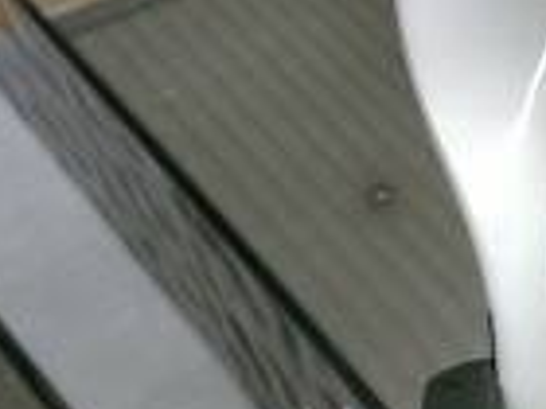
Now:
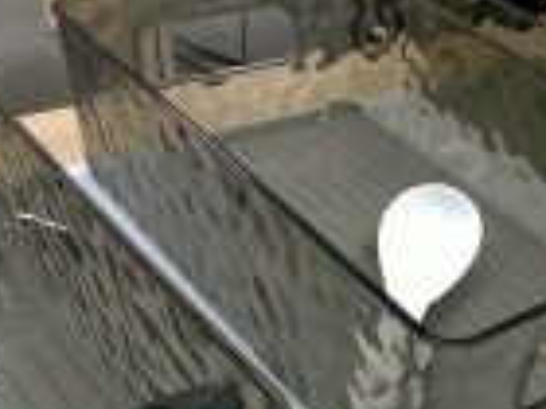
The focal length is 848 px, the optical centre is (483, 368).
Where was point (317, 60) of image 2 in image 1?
out of view
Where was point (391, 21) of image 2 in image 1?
out of view
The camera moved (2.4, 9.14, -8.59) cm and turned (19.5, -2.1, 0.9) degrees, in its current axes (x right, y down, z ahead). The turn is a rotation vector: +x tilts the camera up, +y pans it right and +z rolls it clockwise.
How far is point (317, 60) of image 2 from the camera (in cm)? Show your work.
Same point in image 1: out of view, so can't triangulate
Estimated depth ≈ 44.3 cm
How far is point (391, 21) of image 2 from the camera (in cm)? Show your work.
Same point in image 1: out of view, so can't triangulate
Estimated depth ≈ 42.0 cm
